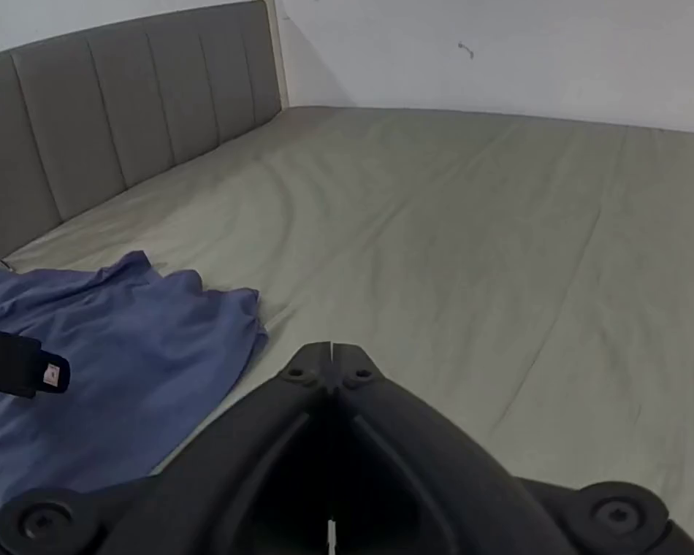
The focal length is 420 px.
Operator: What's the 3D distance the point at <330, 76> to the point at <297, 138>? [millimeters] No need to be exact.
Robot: 350
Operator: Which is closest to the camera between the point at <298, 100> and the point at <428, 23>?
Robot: point at <428, 23>
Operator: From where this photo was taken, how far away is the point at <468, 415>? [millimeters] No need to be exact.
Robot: 338
